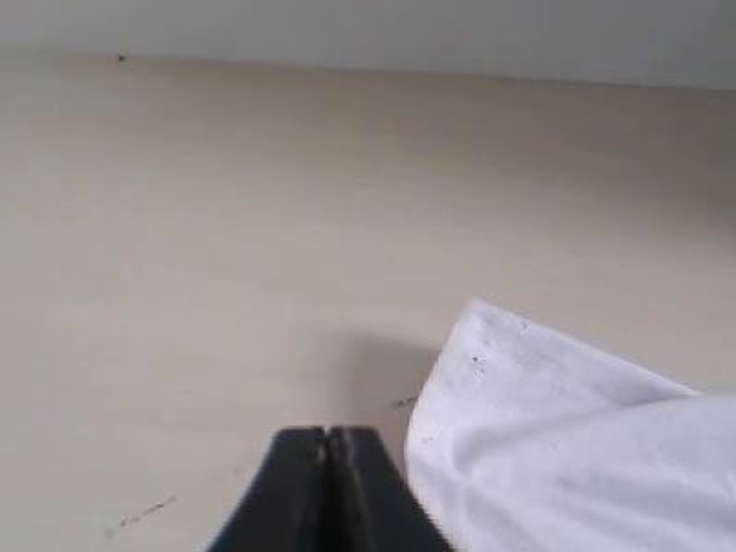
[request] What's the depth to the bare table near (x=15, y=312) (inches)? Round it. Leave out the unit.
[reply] 17
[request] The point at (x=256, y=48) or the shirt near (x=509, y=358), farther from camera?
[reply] point at (x=256, y=48)
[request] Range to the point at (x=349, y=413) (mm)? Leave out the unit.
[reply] 377
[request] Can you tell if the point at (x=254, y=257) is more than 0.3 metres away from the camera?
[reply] yes
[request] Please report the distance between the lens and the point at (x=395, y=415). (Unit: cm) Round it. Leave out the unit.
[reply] 38
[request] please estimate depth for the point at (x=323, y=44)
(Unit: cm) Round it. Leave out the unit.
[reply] 66
